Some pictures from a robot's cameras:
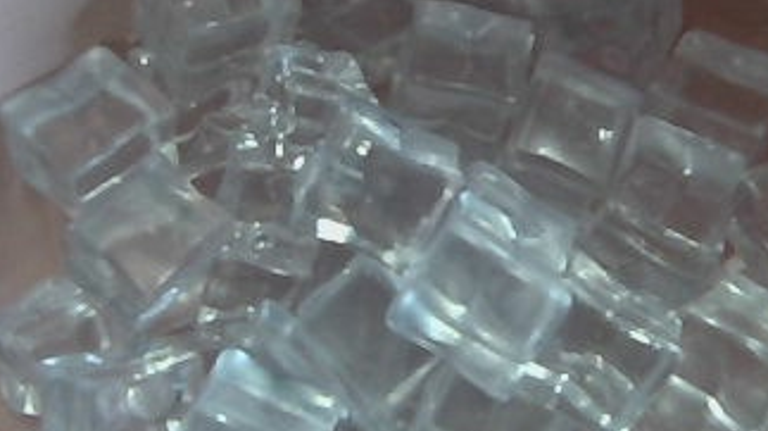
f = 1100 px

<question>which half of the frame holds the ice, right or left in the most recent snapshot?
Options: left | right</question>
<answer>left</answer>
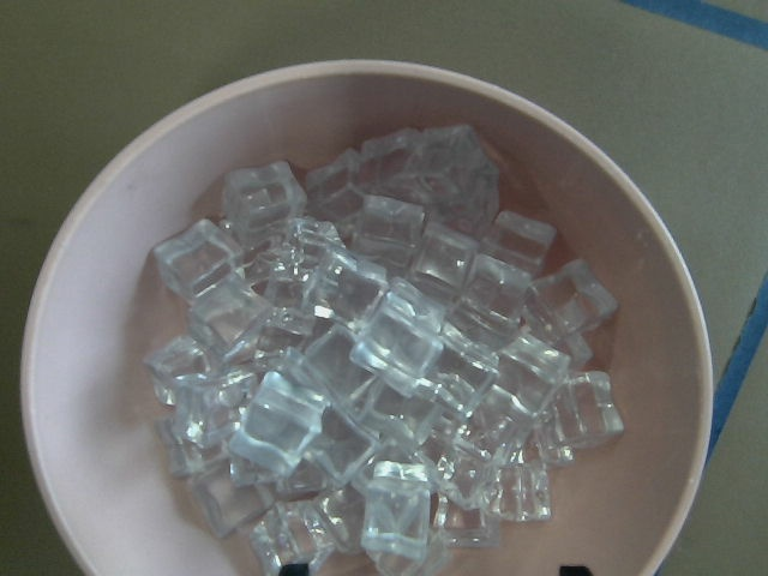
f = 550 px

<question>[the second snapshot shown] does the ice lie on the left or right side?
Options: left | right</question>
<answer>left</answer>
